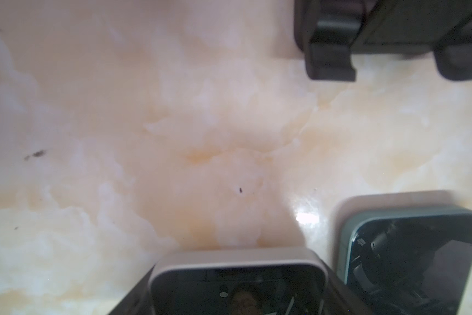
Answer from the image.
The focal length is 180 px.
shift to point the fingers at the black phone stand at (395, 37) = 0.055 m right / 0.096 m up
the black phone stand at (395, 37) offset from the gripper tips along pointing direction = 0.013 m
